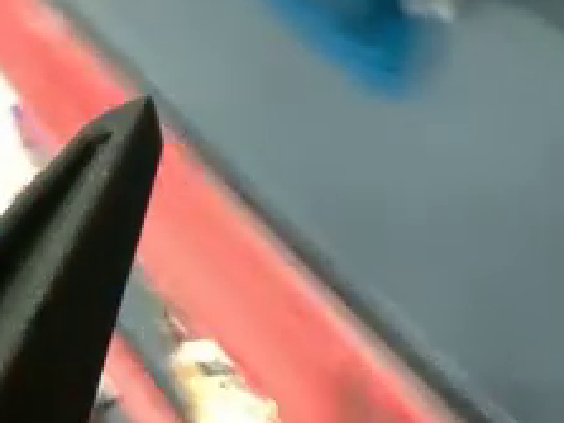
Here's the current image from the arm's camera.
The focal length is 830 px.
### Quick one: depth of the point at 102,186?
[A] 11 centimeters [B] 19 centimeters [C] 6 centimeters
A

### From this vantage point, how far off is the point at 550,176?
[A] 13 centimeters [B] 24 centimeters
B

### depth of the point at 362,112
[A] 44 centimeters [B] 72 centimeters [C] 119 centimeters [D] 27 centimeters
D

